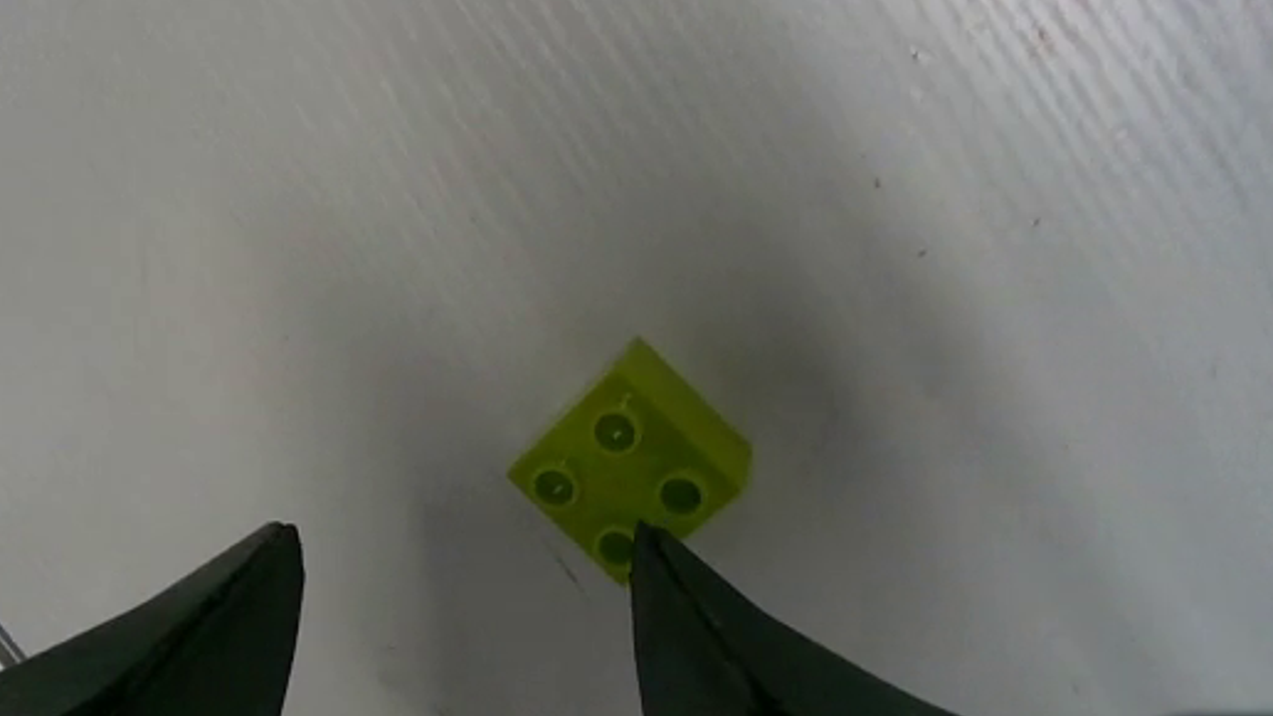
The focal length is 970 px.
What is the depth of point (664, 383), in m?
0.176
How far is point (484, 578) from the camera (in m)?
0.212
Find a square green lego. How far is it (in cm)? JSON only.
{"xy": [640, 450], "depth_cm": 17.0}
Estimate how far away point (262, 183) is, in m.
0.194
